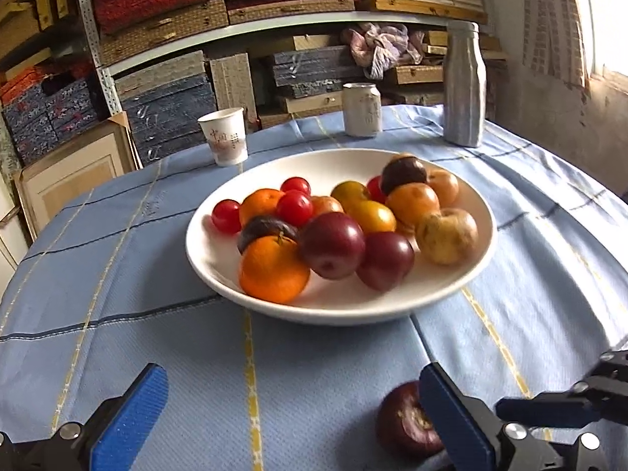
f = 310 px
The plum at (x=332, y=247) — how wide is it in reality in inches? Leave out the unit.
1.5
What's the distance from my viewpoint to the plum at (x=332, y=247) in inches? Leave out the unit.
6.6
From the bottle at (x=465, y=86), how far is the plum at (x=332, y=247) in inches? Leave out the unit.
15.9
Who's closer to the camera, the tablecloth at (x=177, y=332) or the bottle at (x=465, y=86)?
tablecloth
